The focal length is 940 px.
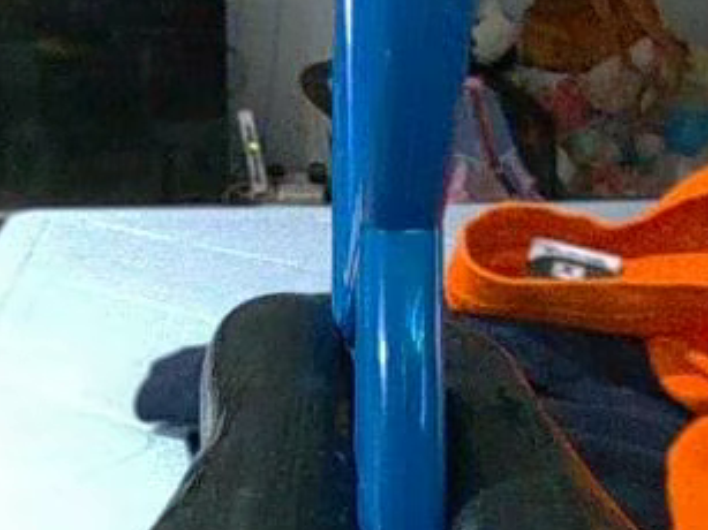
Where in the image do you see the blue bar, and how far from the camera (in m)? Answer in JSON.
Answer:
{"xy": [407, 97], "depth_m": 0.065}

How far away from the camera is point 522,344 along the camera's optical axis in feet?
1.079

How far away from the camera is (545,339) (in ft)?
1.080

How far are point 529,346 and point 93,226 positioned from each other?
0.462 m

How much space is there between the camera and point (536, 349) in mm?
327

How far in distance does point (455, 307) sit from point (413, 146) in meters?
0.290

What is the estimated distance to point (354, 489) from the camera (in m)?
0.066

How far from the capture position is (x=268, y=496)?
0.063 m

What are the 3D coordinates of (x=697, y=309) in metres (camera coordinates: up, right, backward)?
(-0.015, 0.109, -0.304)

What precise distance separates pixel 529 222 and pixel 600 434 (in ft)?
0.356

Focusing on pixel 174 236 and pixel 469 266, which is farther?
pixel 174 236

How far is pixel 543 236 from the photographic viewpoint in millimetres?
363

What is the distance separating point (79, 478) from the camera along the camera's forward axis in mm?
354

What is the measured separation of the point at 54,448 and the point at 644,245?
24.6 cm

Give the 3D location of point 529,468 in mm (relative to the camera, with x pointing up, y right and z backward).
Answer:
(-15, 12, -67)

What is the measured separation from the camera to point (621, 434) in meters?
0.281

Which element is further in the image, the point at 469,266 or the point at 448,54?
the point at 469,266

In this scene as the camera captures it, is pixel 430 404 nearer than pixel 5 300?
Yes
